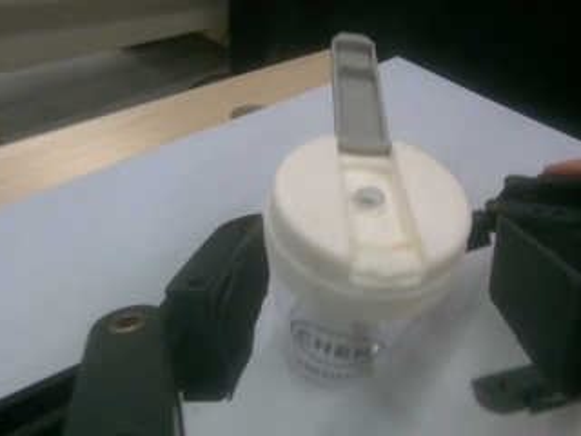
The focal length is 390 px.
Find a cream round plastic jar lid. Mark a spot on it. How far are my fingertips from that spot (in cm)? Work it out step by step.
Where the fingertips would meet: pixel (377, 240), depth: about 11.2 cm
Cream round plastic jar lid: pixel (369, 220), depth: about 14.0 cm
Ahead = object depth - fingertip depth = 14.0 - 11.2 = 2.8 cm
Right of the fingertips: about 0.0 cm
Down from the fingertips: about -0.5 cm
Distance = sqrt(ahead^2 + right^2 + down^2) = sqrt(2.8^2 + 0.0^2 + (-0.5)^2) = 2.8 cm
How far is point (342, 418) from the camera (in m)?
0.20
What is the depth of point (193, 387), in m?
0.07
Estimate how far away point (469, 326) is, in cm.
25.3
